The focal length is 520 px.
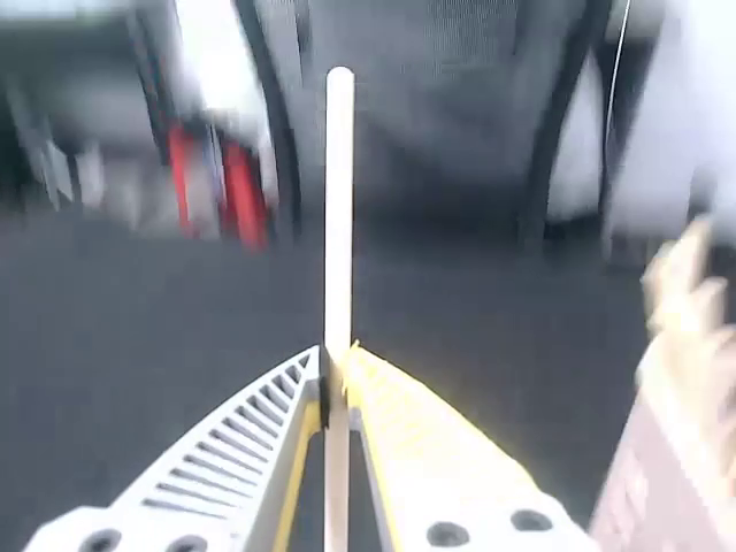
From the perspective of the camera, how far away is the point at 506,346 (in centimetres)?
36.9

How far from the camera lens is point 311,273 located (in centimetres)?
43.8

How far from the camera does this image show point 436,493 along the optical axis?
0.268 feet

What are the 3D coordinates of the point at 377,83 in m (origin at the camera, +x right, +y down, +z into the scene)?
(0.027, -0.230, 0.648)

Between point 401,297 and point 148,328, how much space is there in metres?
0.193

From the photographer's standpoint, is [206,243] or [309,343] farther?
[206,243]

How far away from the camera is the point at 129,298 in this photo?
417 millimetres

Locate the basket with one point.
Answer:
[679, 437]

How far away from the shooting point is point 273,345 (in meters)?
0.375

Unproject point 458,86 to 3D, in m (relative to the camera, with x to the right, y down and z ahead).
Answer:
(0.125, -0.223, 0.640)

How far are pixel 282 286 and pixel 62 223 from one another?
240 millimetres

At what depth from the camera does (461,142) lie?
0.688 metres

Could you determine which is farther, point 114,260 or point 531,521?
point 114,260

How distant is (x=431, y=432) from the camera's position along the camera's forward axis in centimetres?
9.7

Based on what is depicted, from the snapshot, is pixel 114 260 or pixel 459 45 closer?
pixel 114 260

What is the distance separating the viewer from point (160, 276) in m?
0.437

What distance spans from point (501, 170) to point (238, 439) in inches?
27.01

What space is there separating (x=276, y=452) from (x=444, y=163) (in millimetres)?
657
